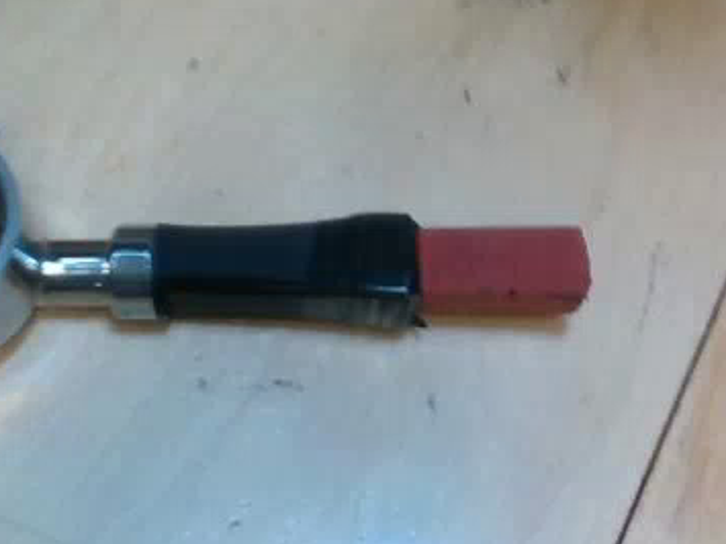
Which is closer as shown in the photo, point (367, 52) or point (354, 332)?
point (354, 332)

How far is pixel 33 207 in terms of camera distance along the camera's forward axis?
358mm

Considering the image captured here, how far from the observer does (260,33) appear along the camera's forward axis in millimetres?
390

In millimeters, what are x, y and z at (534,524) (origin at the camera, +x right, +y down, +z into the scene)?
(45, 67, 324)

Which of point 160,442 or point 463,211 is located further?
point 463,211

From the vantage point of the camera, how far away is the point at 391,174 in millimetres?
370

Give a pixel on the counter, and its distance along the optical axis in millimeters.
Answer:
(444, 23), 396 millimeters

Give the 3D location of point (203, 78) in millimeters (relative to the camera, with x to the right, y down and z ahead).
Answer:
(-48, -59, 381)

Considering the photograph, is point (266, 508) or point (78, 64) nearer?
point (266, 508)

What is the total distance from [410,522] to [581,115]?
0.461 ft

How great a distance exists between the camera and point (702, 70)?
15.50 inches

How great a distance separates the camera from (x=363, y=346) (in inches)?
13.56

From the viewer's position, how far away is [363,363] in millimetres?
342

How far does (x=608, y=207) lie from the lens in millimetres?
369

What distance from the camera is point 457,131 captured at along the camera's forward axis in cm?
37.8

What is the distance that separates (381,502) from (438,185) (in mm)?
99

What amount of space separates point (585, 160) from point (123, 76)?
0.467ft

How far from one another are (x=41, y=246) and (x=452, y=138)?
0.125 meters
